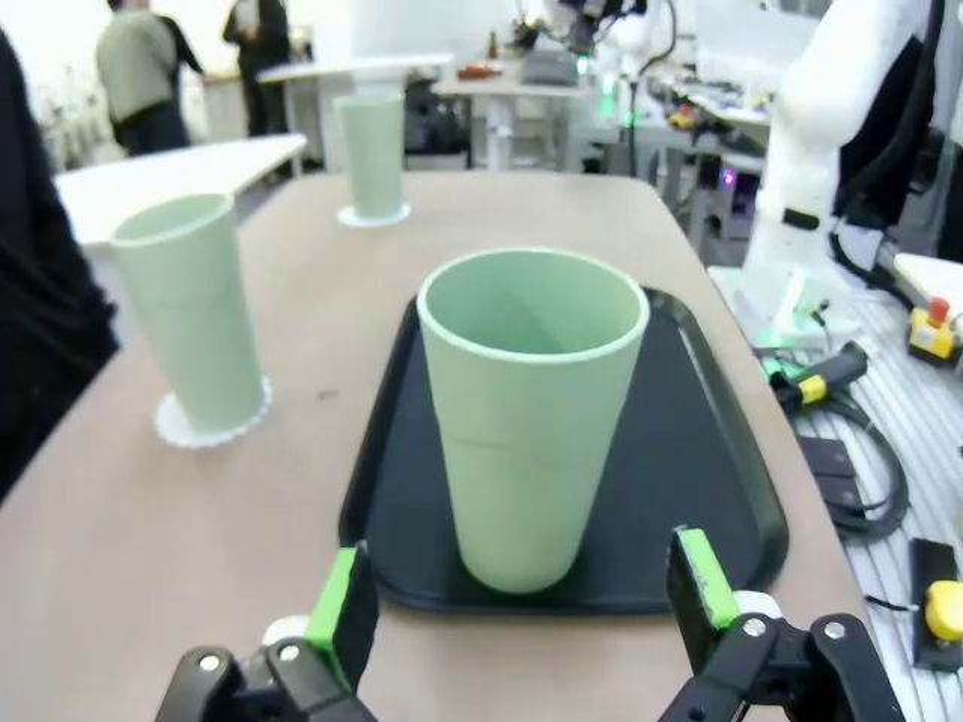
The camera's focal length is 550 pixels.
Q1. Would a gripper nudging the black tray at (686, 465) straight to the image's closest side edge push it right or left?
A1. right

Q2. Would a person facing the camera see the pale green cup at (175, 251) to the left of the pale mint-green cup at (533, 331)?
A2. no

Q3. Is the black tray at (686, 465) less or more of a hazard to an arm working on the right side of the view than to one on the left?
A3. more

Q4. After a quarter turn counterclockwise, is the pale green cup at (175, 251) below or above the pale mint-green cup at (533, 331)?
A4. below

